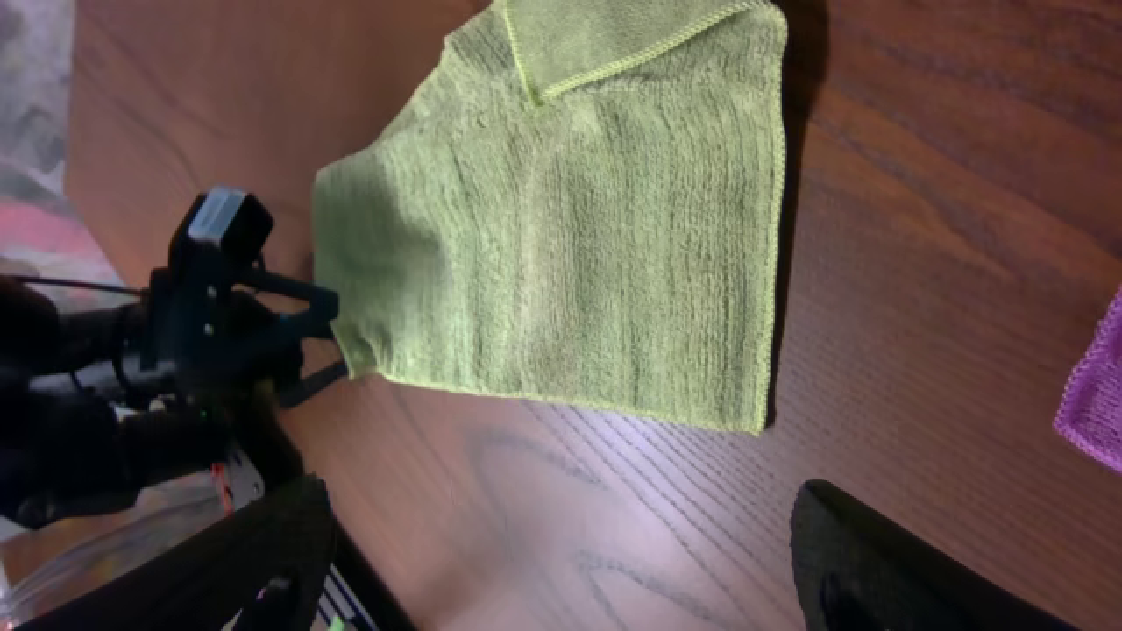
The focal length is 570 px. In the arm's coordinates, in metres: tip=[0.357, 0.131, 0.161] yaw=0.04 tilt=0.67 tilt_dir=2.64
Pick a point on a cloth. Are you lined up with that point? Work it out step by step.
Cloth: pixel (547, 225)
Where the gripper would land if lowered vertically: (791, 363)
Error right in the picture ≈ -0.121 m
Error up in the picture ≈ 0.060 m
Picture right, in the arm's axes = (cos(yaw), sin(yaw)) = (cos(0.04), sin(0.04)) = (0.999, 0.040)
Picture up, in the arm's axes = (-sin(yaw), cos(yaw)) = (-0.040, 0.999)
Move = error right × picture right + error up × picture up = -0.121 × (0.999, 0.040) + 0.060 × (-0.040, 0.999) = (-0.123, 0.055) m
New position = tip + move = (0.357, 0.131) + (-0.123, 0.055) = (0.234, 0.186) m
Length of the move = √((-0.123)² + 0.055²) = 0.135 m
Lined up (within 0.02 m)? 0.135 ≥ 0.02, so no
